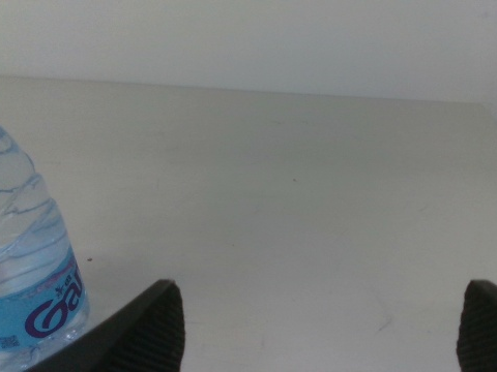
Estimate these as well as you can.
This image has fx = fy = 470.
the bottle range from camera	23 cm
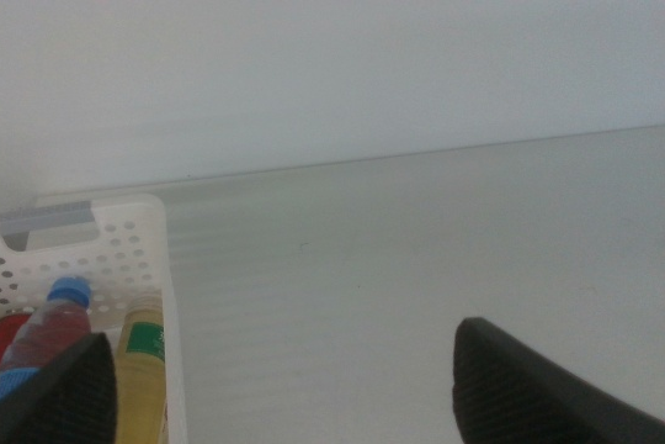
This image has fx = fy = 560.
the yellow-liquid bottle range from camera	42 cm
